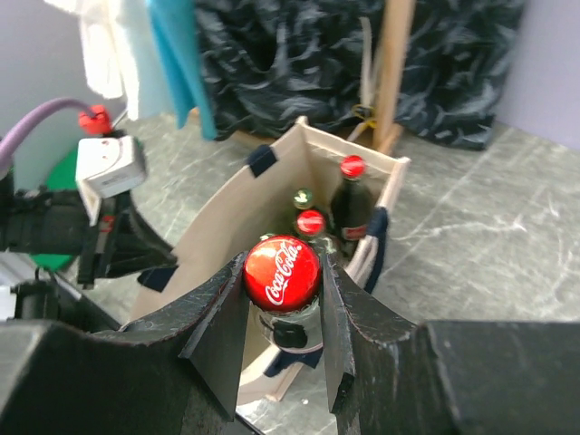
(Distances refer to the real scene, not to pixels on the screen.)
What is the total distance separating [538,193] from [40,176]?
3.374 feet

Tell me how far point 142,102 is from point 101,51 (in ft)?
0.257

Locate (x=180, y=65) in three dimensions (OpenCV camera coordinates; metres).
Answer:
(-0.154, -0.199, 0.471)

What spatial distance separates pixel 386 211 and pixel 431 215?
29.3cm

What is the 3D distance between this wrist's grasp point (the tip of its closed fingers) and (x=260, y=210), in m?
0.386

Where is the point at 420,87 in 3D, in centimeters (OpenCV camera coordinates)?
(22.3, -23.1, 64.0)

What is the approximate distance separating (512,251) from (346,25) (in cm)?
45.7

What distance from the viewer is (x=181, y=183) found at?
29.38 inches

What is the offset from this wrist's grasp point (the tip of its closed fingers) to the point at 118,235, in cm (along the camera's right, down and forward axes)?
(-16.3, 0.0, 18.5)

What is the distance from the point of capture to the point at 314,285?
10.3cm

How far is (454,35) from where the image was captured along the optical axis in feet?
1.764

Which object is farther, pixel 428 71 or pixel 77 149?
pixel 77 149

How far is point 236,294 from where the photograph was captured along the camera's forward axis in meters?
0.095

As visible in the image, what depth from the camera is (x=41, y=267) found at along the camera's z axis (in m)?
0.693

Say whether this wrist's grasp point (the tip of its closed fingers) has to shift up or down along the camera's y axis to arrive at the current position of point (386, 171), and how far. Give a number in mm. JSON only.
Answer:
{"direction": "up", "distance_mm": 69}

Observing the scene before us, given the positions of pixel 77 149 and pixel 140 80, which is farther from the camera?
pixel 77 149

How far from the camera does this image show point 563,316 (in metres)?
0.556

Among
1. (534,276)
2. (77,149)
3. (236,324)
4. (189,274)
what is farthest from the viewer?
(77,149)

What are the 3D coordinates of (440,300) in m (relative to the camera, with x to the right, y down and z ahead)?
(0.240, 0.142, 0.590)

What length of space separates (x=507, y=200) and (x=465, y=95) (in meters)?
0.204

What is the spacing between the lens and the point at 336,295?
0.313 ft

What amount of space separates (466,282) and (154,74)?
1.900ft

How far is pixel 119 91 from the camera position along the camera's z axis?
0.484 metres

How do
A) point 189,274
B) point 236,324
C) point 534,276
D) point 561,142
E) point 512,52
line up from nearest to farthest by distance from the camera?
point 236,324 → point 189,274 → point 512,52 → point 534,276 → point 561,142

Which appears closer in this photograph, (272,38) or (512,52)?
(272,38)

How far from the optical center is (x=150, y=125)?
0.819 metres

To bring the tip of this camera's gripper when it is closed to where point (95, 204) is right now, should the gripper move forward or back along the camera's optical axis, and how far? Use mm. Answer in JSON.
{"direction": "forward", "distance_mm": 144}
